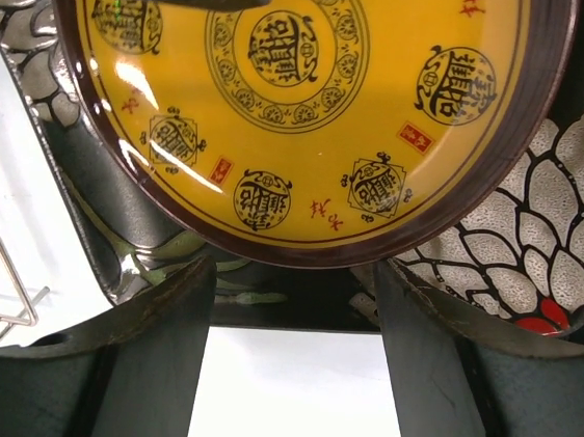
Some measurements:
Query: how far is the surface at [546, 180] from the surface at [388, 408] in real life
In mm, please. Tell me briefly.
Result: Around 143 mm, point to point.
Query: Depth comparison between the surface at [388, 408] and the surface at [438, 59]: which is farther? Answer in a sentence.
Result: The surface at [388, 408] is the farther one.
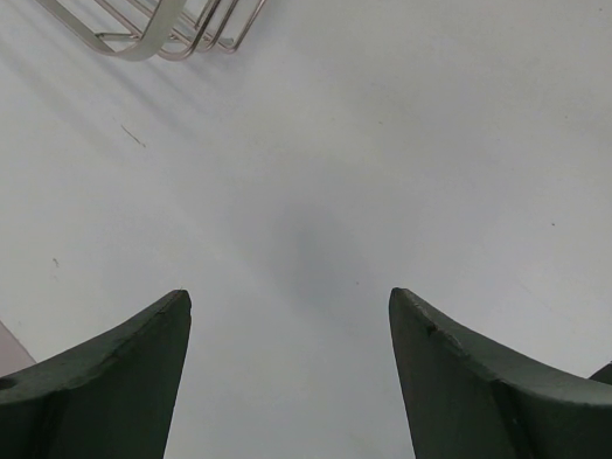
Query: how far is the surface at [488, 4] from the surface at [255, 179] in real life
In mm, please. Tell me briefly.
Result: Around 158 mm, point to point.
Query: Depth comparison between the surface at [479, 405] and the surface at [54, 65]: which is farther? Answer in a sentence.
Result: The surface at [54, 65] is the farther one.
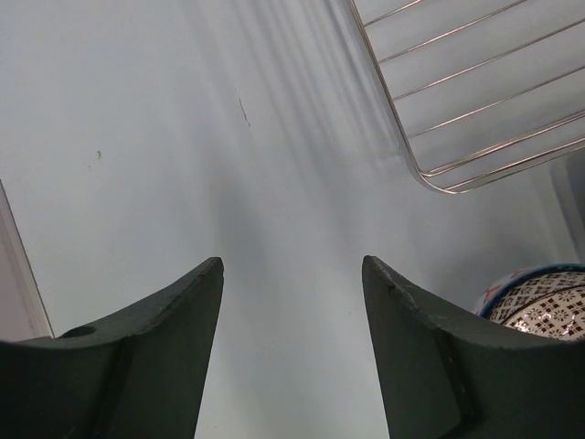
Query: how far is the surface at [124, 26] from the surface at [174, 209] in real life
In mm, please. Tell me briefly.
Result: Around 164 mm, point to point.
